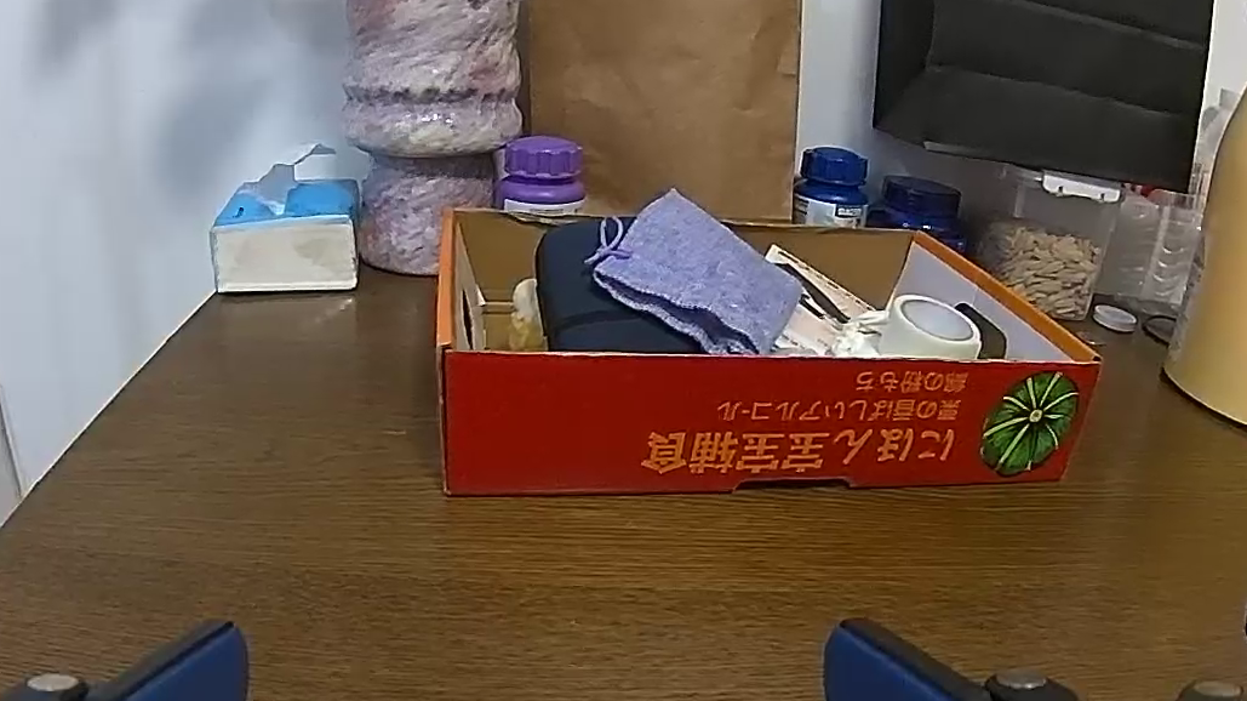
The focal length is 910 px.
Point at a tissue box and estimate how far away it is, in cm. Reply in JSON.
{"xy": [285, 233], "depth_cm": 60.0}
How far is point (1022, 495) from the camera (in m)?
0.409
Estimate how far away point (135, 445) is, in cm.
42.5
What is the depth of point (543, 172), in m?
0.612
